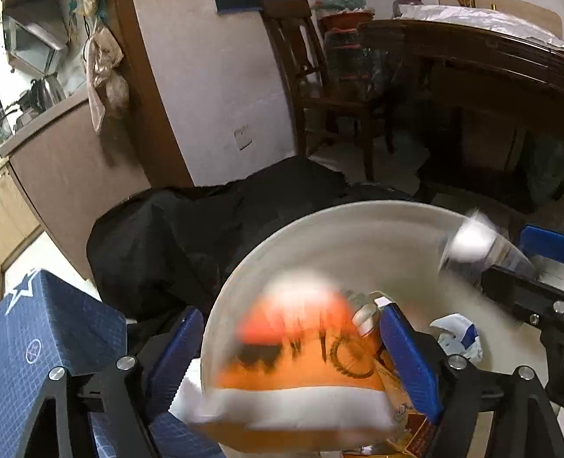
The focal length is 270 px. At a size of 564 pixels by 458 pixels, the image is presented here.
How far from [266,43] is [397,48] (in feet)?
2.771

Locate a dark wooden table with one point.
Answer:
(510,67)

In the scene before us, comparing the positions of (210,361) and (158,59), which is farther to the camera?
(158,59)

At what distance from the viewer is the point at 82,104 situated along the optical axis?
730 mm

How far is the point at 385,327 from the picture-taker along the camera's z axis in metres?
0.104

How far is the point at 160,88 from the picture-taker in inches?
29.22

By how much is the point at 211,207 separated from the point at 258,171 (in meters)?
0.342

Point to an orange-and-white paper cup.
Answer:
(304, 355)

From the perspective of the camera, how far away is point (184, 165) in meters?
0.933

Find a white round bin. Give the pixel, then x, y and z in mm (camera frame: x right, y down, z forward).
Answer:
[291,233], at (8, 4, 211)

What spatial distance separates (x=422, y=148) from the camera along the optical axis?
1288 mm

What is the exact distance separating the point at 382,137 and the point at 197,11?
117.0 cm

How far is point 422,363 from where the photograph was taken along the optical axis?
0.070 meters

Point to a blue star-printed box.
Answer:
(29, 342)

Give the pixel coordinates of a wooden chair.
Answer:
(322, 80)

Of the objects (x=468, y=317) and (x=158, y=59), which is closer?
(x=468, y=317)

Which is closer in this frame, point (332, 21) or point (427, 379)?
point (427, 379)

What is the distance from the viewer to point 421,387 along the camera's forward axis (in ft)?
0.216

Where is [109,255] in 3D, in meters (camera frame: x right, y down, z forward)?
(-0.535, 0.079, 0.707)

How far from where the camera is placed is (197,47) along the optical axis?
78.8cm

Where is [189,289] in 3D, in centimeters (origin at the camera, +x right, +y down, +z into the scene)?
(-28.0, 18.3, 77.0)

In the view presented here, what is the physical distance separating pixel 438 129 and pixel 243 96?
97.6cm
